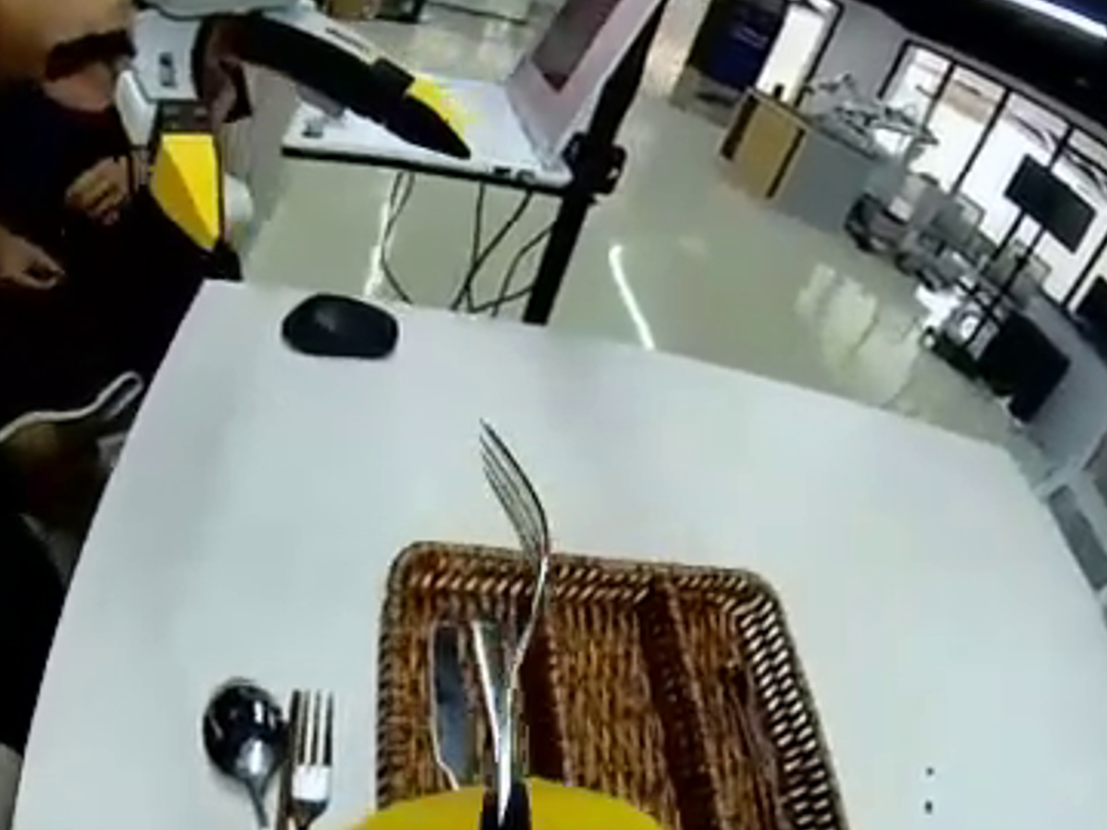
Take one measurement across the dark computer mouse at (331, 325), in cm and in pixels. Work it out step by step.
True size ≈ 9.8 cm
Edge pixels: (284, 323), (398, 330)
Apparent size = √((398 - 284)² + (330 - 323)²) = 114 px
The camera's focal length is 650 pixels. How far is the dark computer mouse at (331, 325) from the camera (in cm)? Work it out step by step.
Distance = focal length · true size / apparent size = 650 · 9.8 / 114 = 55.9 cm
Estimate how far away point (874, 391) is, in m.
2.745
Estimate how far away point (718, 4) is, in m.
4.548
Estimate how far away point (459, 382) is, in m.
0.546
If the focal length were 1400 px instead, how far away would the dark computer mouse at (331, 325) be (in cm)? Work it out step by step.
Distance = focal length · true size / apparent size = 1400 · 9.8 / 114 = 120.4 cm
